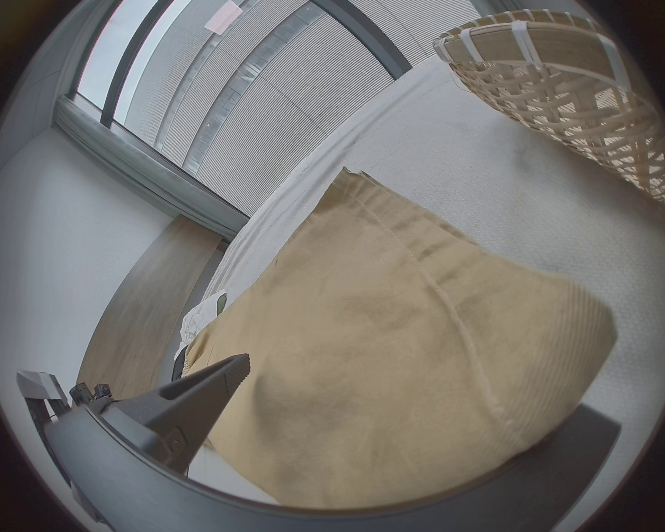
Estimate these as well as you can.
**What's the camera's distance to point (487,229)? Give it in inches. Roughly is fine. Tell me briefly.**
About 3 inches.

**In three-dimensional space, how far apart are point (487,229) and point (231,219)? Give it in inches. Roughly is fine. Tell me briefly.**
55 inches or so.

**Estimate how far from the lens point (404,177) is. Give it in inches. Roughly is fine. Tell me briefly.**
Somewhere near 6 inches.

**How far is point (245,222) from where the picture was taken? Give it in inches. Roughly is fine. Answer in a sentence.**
That's 48 inches.

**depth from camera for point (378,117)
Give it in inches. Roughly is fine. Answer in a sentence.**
I'd estimate 12 inches.

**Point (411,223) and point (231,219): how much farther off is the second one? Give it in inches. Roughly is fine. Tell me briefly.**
Looks like 42 inches.

